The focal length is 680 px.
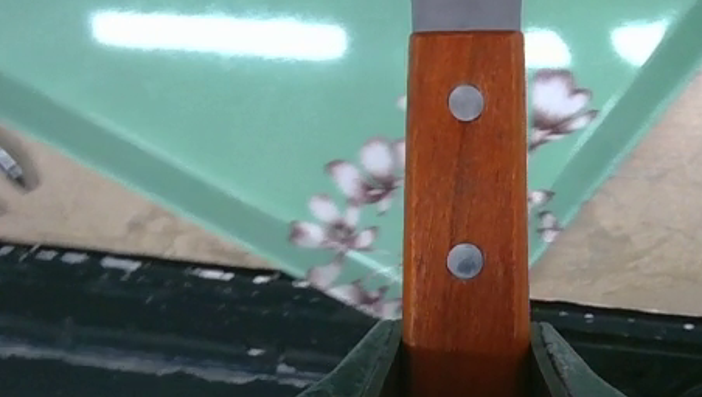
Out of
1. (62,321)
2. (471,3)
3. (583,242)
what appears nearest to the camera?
(471,3)

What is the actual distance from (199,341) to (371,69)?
0.587 feet

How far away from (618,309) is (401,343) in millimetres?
215

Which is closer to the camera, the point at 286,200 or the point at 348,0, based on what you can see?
the point at 348,0

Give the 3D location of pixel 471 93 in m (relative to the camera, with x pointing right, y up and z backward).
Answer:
(0.022, 0.019, -0.122)

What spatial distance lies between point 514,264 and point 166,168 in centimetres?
22.1

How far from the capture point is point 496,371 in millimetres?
117

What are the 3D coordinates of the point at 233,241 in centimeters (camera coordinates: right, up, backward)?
(-5.1, -2.0, -32.1)

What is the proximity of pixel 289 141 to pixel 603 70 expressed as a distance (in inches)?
5.16

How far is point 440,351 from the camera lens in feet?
0.397

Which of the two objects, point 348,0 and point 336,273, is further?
point 336,273

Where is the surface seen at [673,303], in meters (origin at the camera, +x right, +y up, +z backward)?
(0.149, -0.049, -0.291)

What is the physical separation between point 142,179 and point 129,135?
20 mm

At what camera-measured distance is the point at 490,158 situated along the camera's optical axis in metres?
0.122

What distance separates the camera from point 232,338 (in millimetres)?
358

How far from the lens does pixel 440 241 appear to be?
0.125 metres

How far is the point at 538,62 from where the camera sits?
25.2cm

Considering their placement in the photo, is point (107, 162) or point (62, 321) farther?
point (62, 321)

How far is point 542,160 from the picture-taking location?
0.887 ft

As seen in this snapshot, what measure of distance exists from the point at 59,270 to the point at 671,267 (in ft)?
0.962

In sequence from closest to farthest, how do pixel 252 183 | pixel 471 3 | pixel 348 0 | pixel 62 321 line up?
pixel 471 3 → pixel 348 0 → pixel 252 183 → pixel 62 321

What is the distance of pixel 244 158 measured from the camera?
30.2 centimetres

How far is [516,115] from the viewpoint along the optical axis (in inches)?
4.73
